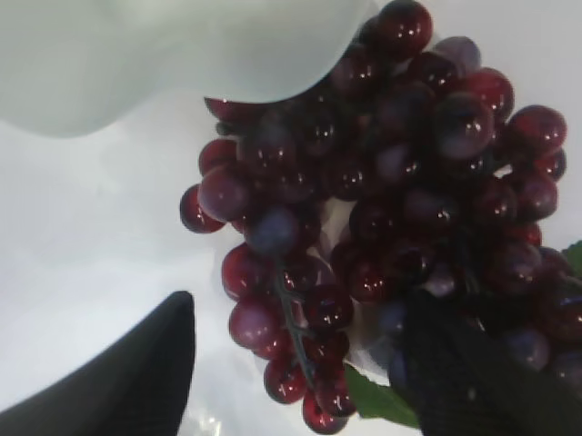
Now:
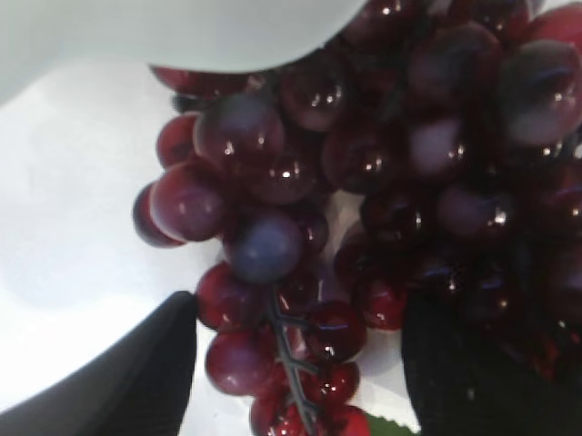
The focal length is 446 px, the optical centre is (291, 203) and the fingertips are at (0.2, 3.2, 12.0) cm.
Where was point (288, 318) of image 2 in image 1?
[292, 293]
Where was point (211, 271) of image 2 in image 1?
[234, 250]
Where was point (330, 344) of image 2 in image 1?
[326, 316]
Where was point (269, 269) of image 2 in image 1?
[276, 246]
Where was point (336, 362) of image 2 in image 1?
[331, 329]
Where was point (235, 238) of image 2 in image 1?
[253, 224]
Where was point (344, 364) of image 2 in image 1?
[337, 332]
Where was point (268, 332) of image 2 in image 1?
[276, 303]
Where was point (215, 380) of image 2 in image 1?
[236, 334]
